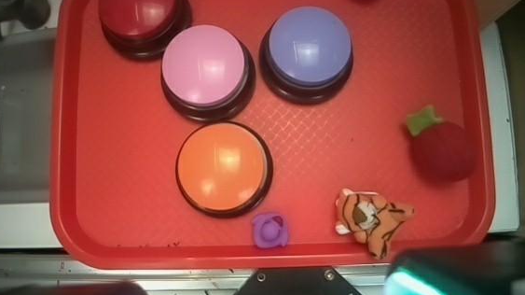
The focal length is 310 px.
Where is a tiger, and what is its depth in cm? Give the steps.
Pixel: (366, 217)
Opposite edges: (339, 195), (394, 232)
Size in pixels = sqrt((394 - 339)**2 + (232 - 195)**2) = 66 px
Physical size ~ 5.6 cm
Depth = focal length * physical size / size in pixels = 310 * 5.6 / 66 = 26.3 cm
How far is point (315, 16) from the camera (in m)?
0.257
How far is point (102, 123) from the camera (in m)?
0.289
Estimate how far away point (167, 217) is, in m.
0.285
